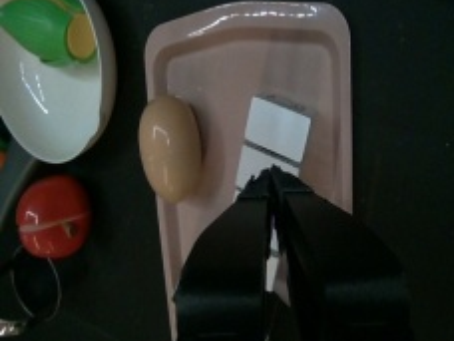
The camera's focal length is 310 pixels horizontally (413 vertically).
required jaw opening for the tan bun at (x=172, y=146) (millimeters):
44
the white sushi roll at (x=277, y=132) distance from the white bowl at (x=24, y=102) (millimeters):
235
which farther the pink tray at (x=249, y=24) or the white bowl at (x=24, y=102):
white bowl
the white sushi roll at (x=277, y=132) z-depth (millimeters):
196
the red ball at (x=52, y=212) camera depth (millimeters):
263
